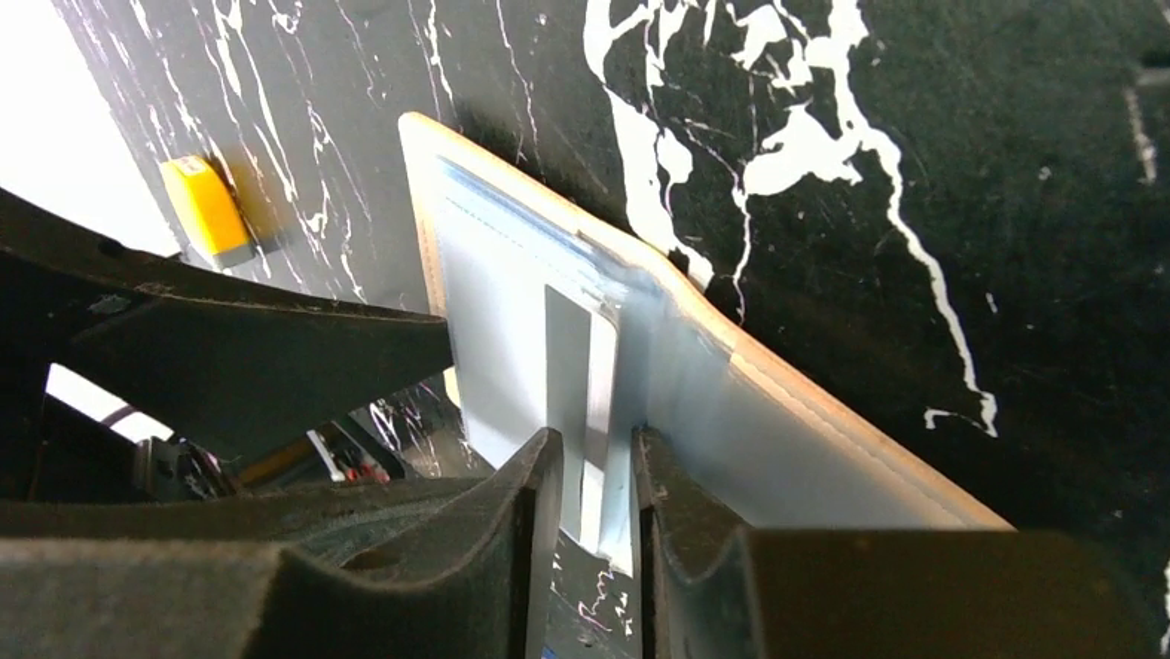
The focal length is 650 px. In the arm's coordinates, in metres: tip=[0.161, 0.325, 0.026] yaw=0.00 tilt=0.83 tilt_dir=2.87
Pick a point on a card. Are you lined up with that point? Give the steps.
Card: at (565, 365)
Spot straight below the gripper: (594, 438)
Offset right in the image: about -0.009 m
Offset up in the image: about 0.016 m
Image right, in the arm's axes = (cos(yaw), sin(yaw)) = (cos(0.00), sin(0.00)) = (1.000, 0.000)
Image up, in the arm's axes = (-sin(yaw), cos(yaw)) = (0.000, 1.000)
Move = offset right * image right + offset up * image up = -0.009 * (1.000, 0.000) + 0.016 * (0.000, 1.000) = (-0.009, 0.016) m
Goal = tip + move = (0.161, 0.325) + (-0.009, 0.016) = (0.152, 0.341) m
Length of the move = sqrt((-0.009)^2 + 0.016^2) = 0.018 m
Lined up (within 0.02 m)? 0.018 < 0.02, so yes
